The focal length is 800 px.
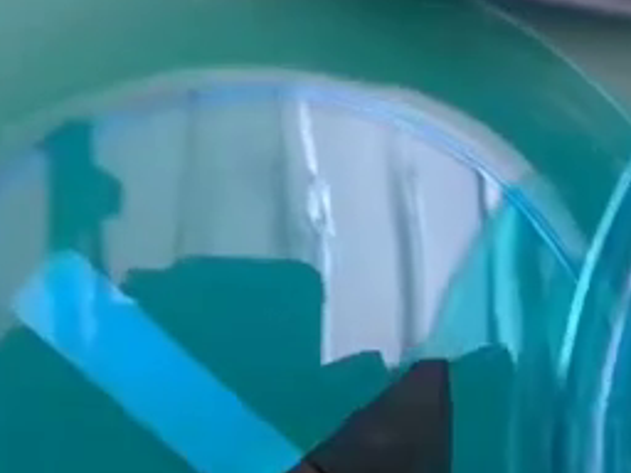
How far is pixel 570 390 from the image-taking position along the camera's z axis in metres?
0.122

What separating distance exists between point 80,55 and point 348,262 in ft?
0.163

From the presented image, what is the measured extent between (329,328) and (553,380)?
1.44 inches

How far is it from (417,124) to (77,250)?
5.5 centimetres

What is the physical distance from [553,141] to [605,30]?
28 mm

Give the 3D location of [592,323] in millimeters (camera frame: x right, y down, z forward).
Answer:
(45, 14, 123)

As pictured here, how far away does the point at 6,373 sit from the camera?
11.8 centimetres

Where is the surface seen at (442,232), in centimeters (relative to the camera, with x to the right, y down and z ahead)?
(2.1, -0.1, 12.8)

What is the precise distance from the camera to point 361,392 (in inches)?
4.80

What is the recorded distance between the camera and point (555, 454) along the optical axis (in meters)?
0.120

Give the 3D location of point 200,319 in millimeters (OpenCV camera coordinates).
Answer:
(-16, 12, 122)

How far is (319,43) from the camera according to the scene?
134 millimetres

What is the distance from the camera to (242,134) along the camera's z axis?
12.8 cm

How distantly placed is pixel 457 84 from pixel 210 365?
61 mm

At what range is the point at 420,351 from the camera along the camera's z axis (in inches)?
4.88

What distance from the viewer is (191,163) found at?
4.98 inches

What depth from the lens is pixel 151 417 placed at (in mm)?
119
